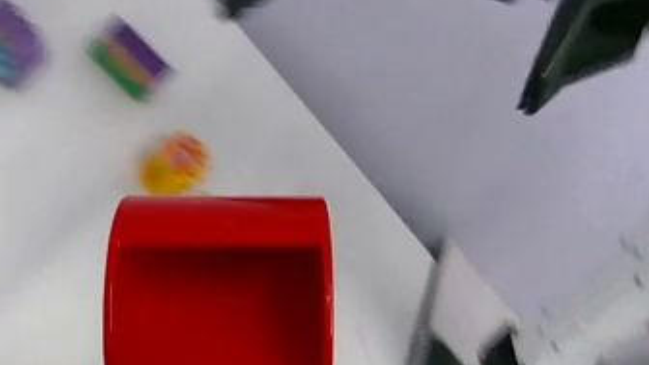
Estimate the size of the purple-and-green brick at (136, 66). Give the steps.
Real span ~ 5.8 cm
Edge pixels: (105, 35), (156, 86)
Apparent span = sqrt((156 - 105)**2 + (86 - 35)**2) = 72 px
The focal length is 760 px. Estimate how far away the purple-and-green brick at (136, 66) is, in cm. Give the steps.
Distance = focal length * real span / apparent span = 760 * 5.8 / 72 = 61.2 cm
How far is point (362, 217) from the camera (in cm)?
86.9
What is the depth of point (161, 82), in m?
0.655
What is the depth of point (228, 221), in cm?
11.4
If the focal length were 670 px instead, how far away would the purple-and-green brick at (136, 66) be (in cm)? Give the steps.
Distance = focal length * real span / apparent span = 670 * 5.8 / 72 = 54.0 cm
